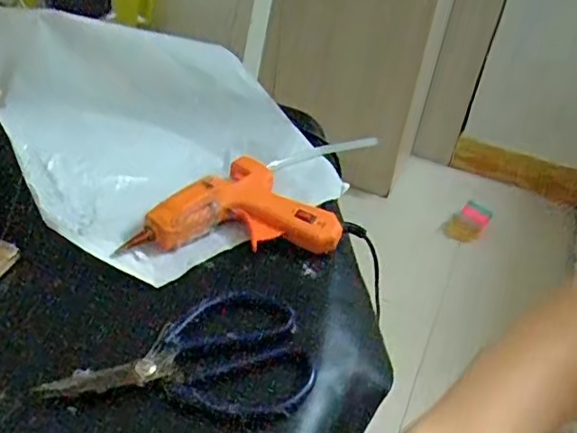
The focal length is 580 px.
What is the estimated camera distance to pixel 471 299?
165.3 cm

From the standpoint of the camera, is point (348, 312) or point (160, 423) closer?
point (160, 423)

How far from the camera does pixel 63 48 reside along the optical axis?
1.672ft

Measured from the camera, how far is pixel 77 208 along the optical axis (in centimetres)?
42.0

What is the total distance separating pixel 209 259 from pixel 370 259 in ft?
0.458

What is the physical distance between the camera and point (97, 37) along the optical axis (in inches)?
20.15

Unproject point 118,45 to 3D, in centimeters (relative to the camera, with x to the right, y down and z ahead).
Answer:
(-15.2, -15.2, 51.4)

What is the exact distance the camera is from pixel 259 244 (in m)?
0.429

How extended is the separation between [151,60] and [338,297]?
276 millimetres

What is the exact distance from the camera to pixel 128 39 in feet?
1.698

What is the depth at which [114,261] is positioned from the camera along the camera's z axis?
0.400 metres

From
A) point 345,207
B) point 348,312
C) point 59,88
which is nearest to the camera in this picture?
point 348,312

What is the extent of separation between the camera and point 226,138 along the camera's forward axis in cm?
52.8

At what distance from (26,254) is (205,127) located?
0.653ft

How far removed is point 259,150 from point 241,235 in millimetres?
120

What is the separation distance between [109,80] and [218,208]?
17.7 cm

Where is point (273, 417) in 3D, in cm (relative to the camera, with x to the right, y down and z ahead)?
(-0.9, 11.5, 33.0)

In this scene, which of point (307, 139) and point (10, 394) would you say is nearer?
point (10, 394)

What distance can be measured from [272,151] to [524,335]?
0.892ft

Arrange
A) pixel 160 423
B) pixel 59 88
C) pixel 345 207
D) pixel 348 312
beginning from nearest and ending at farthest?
1. pixel 160 423
2. pixel 348 312
3. pixel 59 88
4. pixel 345 207

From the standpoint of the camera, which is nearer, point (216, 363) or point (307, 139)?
point (216, 363)

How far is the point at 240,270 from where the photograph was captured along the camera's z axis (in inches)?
16.17

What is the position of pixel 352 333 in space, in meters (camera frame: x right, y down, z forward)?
(0.044, 0.081, 0.399)
